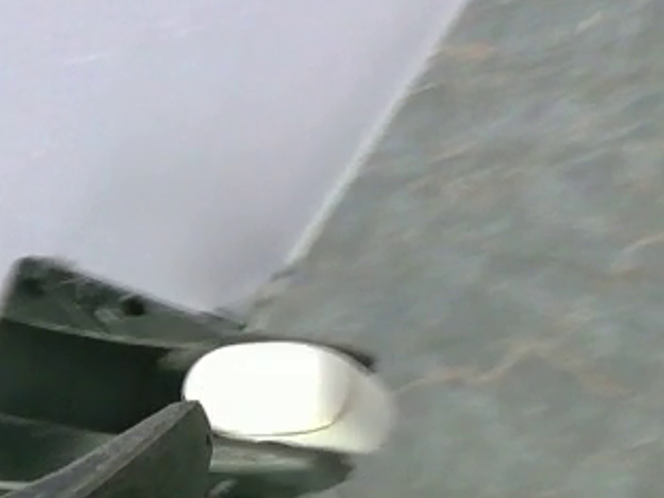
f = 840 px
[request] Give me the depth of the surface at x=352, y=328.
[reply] Roughly 0.637 metres.
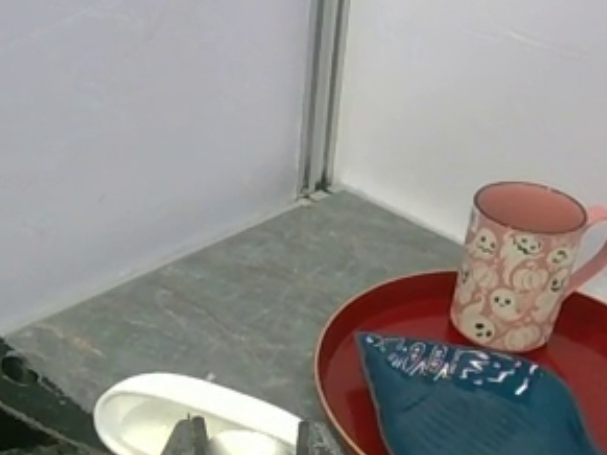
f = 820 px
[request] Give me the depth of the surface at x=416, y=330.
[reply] Roughly 0.695 metres.
